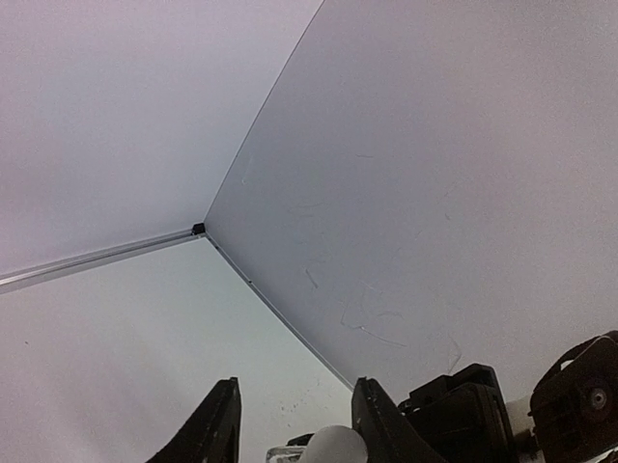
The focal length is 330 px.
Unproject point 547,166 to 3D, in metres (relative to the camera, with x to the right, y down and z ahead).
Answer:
(0.384, -0.092, 0.408)

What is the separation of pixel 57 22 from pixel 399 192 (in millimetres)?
569

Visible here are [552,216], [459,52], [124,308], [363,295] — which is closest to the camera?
[552,216]

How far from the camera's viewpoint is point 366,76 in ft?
1.780

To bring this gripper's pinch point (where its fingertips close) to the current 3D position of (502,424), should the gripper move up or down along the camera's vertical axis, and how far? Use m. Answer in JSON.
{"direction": "down", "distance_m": 0.040}

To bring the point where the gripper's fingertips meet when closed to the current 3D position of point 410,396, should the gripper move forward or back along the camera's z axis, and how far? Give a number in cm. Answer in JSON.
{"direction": "forward", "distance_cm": 6.9}

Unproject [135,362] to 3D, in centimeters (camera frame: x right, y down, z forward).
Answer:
(-25.8, 21.4, 43.9)

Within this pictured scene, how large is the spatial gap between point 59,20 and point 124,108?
17.6cm

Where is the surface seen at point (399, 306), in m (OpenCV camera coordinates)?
(0.182, 0.150, 0.578)

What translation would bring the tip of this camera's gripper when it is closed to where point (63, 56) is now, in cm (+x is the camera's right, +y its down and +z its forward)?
(-29.2, -26.0, 20.0)

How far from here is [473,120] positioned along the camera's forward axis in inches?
18.10

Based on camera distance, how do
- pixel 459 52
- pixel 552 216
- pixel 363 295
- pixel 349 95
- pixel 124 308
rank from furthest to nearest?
pixel 363 295
pixel 349 95
pixel 124 308
pixel 459 52
pixel 552 216

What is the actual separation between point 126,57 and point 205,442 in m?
0.467

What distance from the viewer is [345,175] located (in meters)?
0.598

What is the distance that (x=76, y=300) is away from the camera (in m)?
0.453

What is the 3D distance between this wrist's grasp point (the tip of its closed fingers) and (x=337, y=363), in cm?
60.9

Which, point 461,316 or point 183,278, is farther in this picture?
point 183,278

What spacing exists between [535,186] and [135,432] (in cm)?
69.5

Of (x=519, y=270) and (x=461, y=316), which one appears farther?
(x=461, y=316)

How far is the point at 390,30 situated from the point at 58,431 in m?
0.809

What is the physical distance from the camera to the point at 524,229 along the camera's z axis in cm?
44.3

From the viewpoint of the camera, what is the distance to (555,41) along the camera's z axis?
355 millimetres

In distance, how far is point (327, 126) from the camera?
60.2 cm

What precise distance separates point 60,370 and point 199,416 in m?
0.458

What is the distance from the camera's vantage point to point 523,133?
419 mm

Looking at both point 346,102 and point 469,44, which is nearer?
point 469,44

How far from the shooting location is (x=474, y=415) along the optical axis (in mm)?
112
